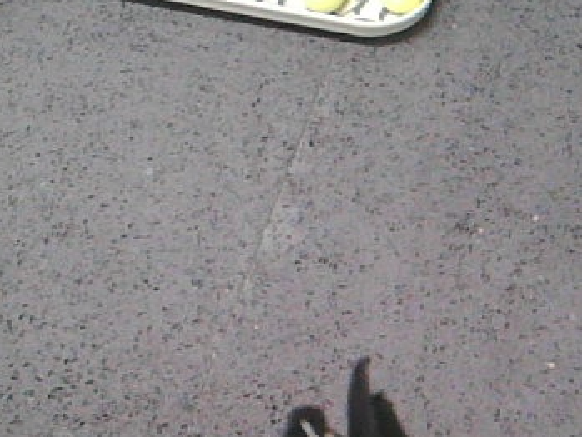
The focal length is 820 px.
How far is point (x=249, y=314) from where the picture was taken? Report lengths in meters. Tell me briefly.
From the viewpoint of this photo, point (x=249, y=314) is 0.334 m away.
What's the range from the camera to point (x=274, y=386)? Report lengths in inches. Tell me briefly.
The distance from the camera to point (x=274, y=386) is 12.4 in.
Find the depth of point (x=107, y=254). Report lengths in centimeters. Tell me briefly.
Seen from the camera, point (x=107, y=254) lies at a depth of 35.4 cm.
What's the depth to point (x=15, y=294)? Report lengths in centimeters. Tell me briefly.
Point (x=15, y=294) has a depth from the camera of 34.4 cm.
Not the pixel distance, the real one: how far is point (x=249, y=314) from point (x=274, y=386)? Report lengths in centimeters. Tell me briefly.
Point (x=274, y=386) lies at a distance from point (x=249, y=314) of about 3.3 cm.
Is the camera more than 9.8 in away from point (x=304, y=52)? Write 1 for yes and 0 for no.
1
